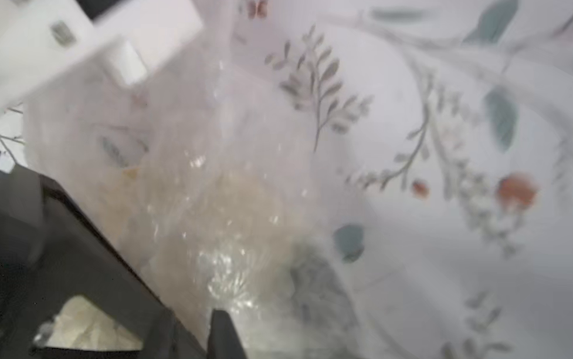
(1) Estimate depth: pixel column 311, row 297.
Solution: roughly 0.166 metres
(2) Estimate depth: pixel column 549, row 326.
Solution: roughly 0.159 metres
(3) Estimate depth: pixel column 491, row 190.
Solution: roughly 0.169 metres
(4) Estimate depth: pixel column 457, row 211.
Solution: roughly 0.168 metres
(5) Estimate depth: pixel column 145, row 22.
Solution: roughly 0.098 metres
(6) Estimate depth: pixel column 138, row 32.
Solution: roughly 0.098 metres
